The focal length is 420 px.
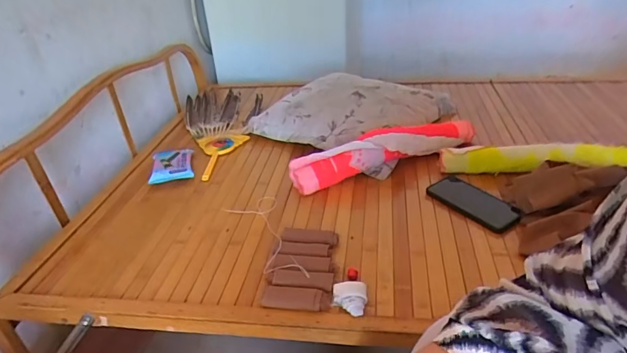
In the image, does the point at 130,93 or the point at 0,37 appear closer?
the point at 0,37

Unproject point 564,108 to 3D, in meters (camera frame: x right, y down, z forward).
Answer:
(0.741, -0.201, 1.238)

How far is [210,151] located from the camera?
3.315ft

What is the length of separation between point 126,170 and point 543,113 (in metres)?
1.159

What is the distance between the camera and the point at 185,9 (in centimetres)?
132.2

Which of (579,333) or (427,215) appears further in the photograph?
(427,215)

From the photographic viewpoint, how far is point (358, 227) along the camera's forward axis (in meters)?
0.761

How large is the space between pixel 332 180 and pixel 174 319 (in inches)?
16.03

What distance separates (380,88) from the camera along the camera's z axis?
1074 mm

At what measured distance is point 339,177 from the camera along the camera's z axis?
2.844ft

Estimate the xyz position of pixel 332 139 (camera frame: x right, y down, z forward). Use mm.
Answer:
(44, -84, 956)

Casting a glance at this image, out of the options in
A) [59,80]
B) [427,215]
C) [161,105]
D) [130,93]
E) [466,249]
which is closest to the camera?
[466,249]

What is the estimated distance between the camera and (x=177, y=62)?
1.258 meters

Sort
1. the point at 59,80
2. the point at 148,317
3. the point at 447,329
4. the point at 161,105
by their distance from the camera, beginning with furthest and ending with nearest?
the point at 161,105 > the point at 59,80 > the point at 148,317 > the point at 447,329

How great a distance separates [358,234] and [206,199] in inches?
12.82

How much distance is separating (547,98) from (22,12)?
1.335 metres

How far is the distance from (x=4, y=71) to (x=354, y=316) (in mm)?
757

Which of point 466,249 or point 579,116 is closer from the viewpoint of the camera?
point 466,249

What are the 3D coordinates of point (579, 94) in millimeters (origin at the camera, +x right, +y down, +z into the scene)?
(795, -244, 1250)

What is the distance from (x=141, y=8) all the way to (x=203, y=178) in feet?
1.766

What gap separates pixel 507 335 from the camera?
0.289m

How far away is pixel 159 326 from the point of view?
0.613 meters

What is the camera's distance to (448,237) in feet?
2.395
